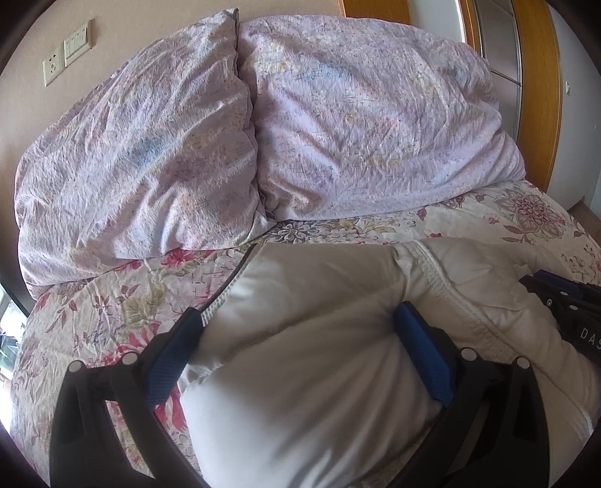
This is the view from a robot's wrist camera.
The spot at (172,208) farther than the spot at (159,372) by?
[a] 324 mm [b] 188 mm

b

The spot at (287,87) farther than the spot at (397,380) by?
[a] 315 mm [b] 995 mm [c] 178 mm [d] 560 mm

c

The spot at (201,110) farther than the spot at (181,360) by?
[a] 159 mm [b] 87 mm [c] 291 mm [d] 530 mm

a

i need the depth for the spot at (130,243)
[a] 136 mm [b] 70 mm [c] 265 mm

c

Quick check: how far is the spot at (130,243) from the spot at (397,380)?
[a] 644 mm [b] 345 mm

b

